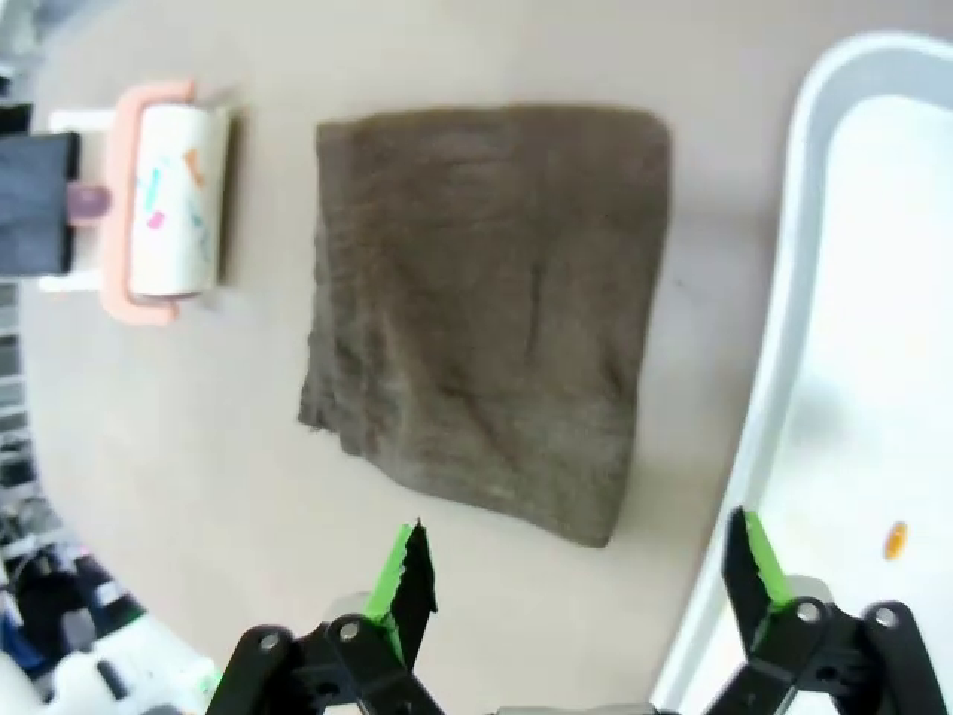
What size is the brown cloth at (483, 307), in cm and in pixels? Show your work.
Real size ≈ 16.3 cm
Opposite edges: (471, 503), (497, 110)
Size in the image = √((497 − 471)² + (503 − 110)²) = 394 px
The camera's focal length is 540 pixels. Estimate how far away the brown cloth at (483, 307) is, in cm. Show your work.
Depth = focal length × real size ÷ size in the image = 540 × 16.3 ÷ 394 = 22.3 cm
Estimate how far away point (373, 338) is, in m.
0.24
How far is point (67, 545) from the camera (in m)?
1.71
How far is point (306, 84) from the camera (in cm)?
25.1
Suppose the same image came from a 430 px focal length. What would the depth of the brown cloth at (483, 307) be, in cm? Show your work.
Depth = focal length × real size ÷ size in the image = 430 × 16.3 ÷ 394 = 17.8 cm
